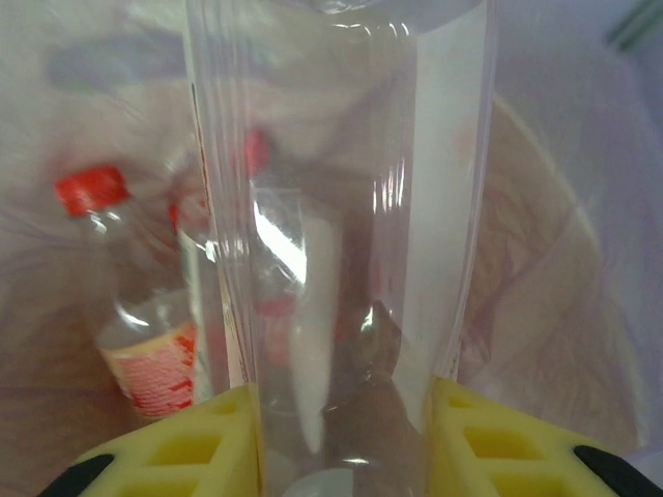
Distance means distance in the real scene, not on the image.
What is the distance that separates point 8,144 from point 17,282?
7.8 cm

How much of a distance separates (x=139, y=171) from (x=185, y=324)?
0.085m

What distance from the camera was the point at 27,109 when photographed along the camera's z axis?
0.162 meters

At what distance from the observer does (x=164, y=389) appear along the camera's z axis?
0.665ft

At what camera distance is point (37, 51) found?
0.147m

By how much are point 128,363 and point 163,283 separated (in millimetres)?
43

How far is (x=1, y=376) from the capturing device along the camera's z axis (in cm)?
21.0

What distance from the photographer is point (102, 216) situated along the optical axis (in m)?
0.198

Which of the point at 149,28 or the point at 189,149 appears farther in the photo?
the point at 189,149

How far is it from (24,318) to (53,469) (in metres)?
0.090

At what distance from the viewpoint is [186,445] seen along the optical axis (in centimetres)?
6.7

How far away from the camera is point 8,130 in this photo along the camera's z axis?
0.163 m

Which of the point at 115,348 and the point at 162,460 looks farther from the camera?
the point at 115,348

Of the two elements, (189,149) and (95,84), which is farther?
(189,149)

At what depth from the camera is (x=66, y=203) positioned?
0.636ft

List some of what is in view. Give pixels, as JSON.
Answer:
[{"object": "clear bottle", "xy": [332, 206]}]

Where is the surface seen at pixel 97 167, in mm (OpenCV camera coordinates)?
(-117, -41, 198)

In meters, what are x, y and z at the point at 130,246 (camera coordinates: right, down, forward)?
(-0.105, -0.001, 0.207)
